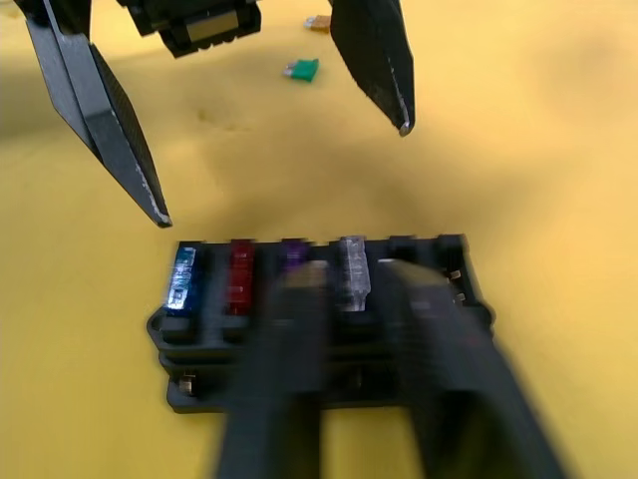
<question>Say which is nearer to the lens: the surface at (x=52, y=86) or the green fuse seen at (x=301, y=68). Reply in plain English.</question>
<answer>Looking at the surface at (x=52, y=86) and the green fuse seen at (x=301, y=68), what sits nearer the lens is the surface at (x=52, y=86).</answer>
<question>Not the pixel distance, the real one: how far is the surface at (x=52, y=86) from the surface at (x=195, y=330)? Reply in plain English.</question>
<answer>The 3D distance between the surface at (x=52, y=86) and the surface at (x=195, y=330) comes to 3.0 inches.</answer>
<question>What is the distance between the camera and the surface at (x=297, y=224)? Reply in plain English.</question>
<answer>Relative to the camera, the surface at (x=297, y=224) sits at a depth of 5.8 inches.</answer>
<question>Identify the one closer to the camera: the surface at (x=421, y=202) or the surface at (x=455, y=243). Reply in plain English.</question>
<answer>Checking the surface at (x=421, y=202) against the surface at (x=455, y=243), the one with less depth is the surface at (x=455, y=243).</answer>
<question>Determine whether the surface at (x=195, y=330) is positioned at a distance of less than 2 inches from the camera. Yes or no?</question>
<answer>No</answer>
<question>What's the as-the-crow-flies distance from the green fuse seen at (x=301, y=68) to the surface at (x=455, y=243)? Reply in plain English.</question>
<answer>Straight-line distance, the green fuse seen at (x=301, y=68) to the surface at (x=455, y=243): 5.3 inches.</answer>
